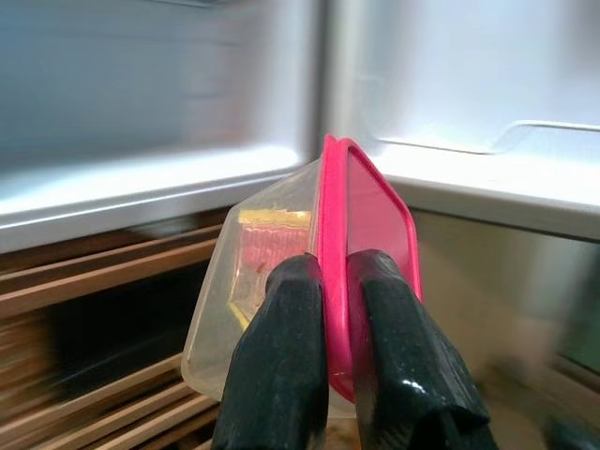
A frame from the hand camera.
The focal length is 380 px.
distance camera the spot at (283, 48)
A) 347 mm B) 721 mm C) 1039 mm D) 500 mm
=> D)
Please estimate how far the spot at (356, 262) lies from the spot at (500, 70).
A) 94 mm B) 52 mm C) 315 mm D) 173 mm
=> C)
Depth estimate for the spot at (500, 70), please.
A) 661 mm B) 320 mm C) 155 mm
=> B)
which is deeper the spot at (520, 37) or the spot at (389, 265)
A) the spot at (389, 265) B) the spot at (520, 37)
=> B)
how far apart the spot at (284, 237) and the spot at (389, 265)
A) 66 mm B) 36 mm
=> A)
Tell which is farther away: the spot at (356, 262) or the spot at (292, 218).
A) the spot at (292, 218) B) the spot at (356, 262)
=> A)
